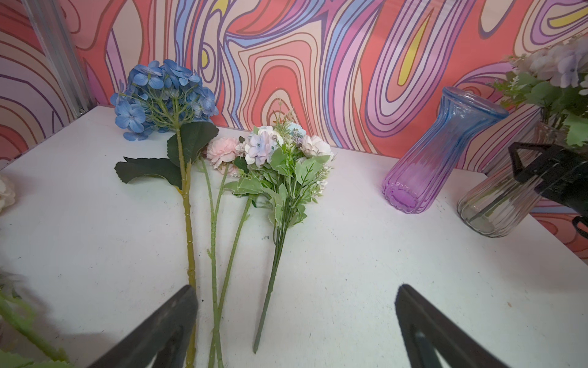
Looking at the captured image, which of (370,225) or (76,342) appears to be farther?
(370,225)

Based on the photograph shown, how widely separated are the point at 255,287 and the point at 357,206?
25.1 cm

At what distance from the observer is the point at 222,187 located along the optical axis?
34.1 cm

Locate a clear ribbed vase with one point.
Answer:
[496,204]

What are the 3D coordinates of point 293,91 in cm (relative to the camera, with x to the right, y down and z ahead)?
(-0.7, -21.1, 52.1)

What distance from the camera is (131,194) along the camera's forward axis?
32.1 centimetres

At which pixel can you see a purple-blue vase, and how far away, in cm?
(429, 159), 38.7 cm

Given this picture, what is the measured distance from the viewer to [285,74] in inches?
19.58

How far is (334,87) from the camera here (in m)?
0.524

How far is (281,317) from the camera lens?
247mm

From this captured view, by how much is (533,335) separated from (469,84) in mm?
524

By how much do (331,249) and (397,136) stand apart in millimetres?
444

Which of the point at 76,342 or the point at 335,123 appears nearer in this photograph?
the point at 76,342

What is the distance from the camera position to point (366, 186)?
0.482 m

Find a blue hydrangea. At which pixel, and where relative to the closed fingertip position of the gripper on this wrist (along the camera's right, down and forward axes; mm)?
(164, 95), offset (-253, -204, 302)

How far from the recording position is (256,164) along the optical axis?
0.320 metres

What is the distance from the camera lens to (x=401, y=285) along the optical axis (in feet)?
0.294

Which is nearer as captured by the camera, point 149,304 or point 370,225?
point 149,304

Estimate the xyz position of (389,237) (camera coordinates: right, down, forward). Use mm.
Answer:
(174, 98, 381)

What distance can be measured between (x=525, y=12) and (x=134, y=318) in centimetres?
87.0
